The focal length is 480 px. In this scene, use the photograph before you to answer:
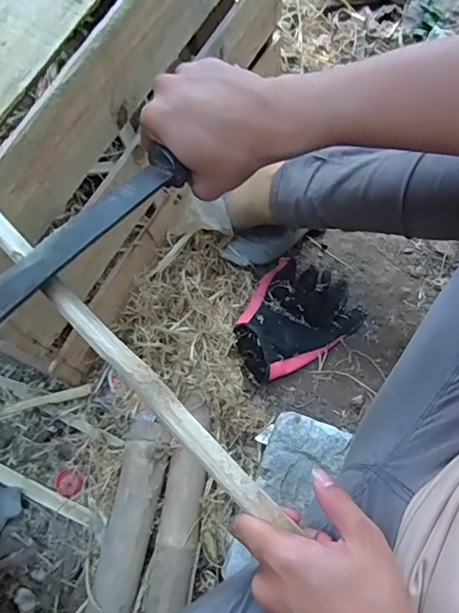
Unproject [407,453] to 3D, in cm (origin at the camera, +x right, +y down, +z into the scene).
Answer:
(14.2, 11.7, 35.4)

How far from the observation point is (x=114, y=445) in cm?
64.5

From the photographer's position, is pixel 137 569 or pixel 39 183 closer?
pixel 39 183

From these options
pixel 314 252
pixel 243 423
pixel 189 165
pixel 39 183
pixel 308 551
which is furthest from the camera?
pixel 314 252

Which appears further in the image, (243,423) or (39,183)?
(243,423)

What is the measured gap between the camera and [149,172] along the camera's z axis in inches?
15.84

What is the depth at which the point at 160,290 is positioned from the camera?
0.668 meters

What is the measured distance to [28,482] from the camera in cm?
65.7

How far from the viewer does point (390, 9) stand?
900mm

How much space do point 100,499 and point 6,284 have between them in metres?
0.370

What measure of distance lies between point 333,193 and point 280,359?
0.226 metres

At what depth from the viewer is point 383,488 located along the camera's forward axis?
1.135ft

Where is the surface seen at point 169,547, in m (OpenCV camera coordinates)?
(-0.069, 0.286, 0.556)

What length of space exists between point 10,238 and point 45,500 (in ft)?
1.366

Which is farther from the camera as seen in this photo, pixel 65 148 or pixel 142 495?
pixel 142 495

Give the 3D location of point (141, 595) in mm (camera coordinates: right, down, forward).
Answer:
(-104, 352, 570)

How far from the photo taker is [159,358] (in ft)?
2.182

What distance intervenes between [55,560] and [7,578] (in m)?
0.056

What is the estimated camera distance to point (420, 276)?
2.312ft

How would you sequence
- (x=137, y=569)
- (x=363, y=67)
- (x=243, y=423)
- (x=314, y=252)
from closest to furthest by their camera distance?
(x=363, y=67) → (x=137, y=569) → (x=243, y=423) → (x=314, y=252)

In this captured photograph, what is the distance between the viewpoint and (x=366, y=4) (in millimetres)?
900

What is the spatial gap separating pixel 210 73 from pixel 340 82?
99 mm

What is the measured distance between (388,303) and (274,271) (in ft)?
0.581
